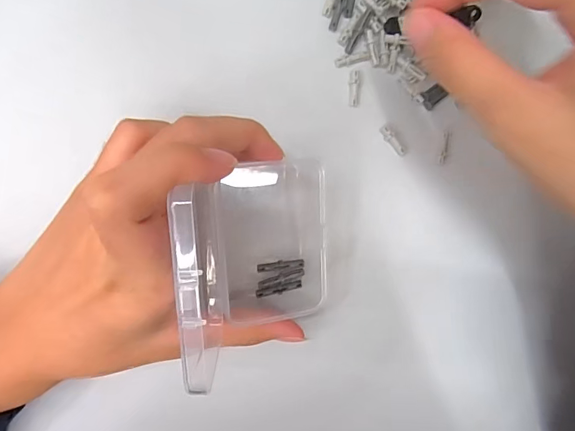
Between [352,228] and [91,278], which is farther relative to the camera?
[352,228]

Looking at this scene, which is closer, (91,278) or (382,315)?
(91,278)

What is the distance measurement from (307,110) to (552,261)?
16.3cm

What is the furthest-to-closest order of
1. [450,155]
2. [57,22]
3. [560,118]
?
[450,155] → [57,22] → [560,118]

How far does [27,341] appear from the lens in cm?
17.2

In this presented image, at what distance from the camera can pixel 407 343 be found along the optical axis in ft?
0.795

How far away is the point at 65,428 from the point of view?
216 millimetres

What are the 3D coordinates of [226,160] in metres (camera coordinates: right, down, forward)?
(-0.020, -0.018, 0.142)

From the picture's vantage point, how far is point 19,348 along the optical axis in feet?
0.566

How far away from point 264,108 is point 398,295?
126mm

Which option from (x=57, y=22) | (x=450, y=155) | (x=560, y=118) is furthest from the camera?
(x=450, y=155)

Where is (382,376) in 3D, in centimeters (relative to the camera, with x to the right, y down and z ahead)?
(5.4, 9.1, 24.1)

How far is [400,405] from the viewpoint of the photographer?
0.797 ft

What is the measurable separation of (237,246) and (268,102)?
7.8cm

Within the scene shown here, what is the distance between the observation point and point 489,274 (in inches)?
9.80

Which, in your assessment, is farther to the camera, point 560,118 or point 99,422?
point 99,422

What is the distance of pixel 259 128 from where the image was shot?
18.0cm

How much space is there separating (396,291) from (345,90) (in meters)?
0.114

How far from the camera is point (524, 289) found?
0.250 meters

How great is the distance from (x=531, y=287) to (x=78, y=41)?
0.910 feet

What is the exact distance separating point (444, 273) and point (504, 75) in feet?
0.405

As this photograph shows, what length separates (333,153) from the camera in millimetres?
236

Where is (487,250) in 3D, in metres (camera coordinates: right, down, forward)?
(0.115, 0.020, 0.246)
